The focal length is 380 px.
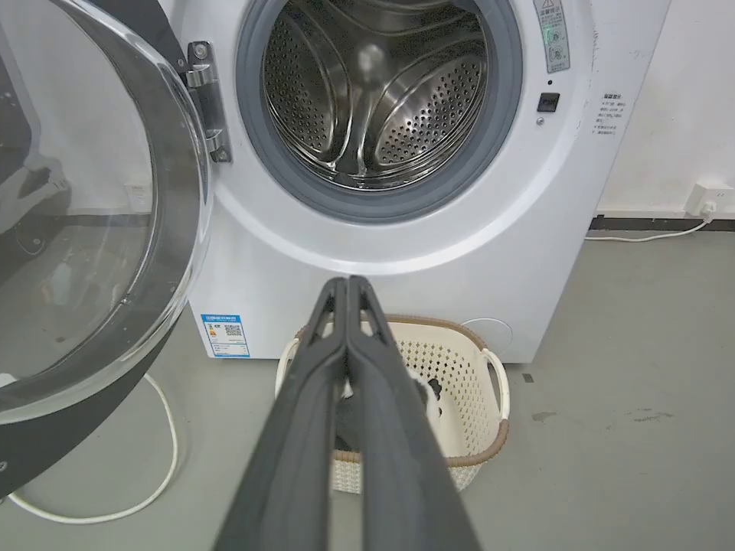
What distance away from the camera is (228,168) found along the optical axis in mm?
495

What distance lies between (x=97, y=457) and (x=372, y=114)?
80.9 cm

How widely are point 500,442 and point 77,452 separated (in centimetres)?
64.4

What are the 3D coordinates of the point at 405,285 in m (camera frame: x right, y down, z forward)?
(0.058, 0.016, 0.589)

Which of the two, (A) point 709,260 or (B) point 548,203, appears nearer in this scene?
(B) point 548,203

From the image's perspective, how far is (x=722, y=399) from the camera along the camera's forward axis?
677 millimetres

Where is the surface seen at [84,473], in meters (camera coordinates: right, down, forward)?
(-0.436, 0.306, 0.557)

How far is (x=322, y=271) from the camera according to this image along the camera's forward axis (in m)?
0.571

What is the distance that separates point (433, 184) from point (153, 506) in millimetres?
604

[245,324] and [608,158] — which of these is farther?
[245,324]

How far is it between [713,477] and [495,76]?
2.219ft

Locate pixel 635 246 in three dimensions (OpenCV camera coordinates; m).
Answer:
(0.774, -0.085, 1.082)

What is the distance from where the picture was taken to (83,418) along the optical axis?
343 millimetres

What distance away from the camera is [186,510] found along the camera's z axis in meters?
0.520

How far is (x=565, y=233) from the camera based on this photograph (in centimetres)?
52.9

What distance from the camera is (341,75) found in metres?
0.751

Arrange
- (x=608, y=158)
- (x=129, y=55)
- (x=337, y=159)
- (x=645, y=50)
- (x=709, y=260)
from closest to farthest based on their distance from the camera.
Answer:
(x=129, y=55) < (x=645, y=50) < (x=608, y=158) < (x=337, y=159) < (x=709, y=260)

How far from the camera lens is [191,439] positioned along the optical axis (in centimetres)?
60.3

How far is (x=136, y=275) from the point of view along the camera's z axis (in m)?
0.346

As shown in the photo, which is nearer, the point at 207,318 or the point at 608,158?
the point at 608,158

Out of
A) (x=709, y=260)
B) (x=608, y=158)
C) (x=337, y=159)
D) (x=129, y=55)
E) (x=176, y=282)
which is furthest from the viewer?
(x=709, y=260)

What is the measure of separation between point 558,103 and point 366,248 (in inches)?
12.19

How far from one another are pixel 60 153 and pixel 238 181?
0.244 meters
